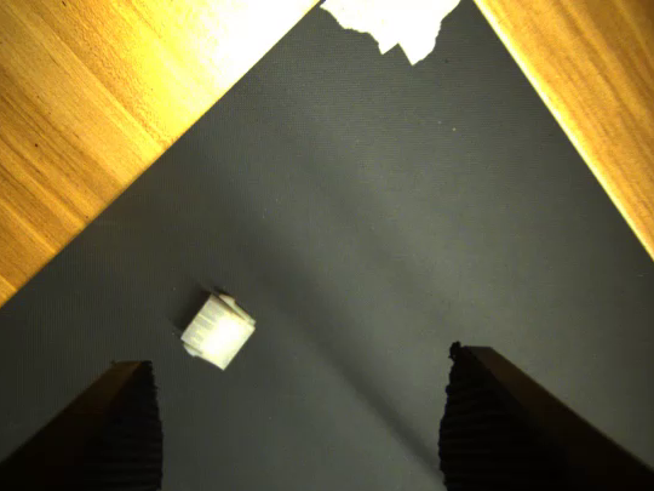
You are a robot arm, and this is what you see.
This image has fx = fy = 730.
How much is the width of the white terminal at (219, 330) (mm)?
21 mm
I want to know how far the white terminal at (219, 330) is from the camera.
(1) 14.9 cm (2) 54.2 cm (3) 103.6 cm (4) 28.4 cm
(4) 28.4 cm
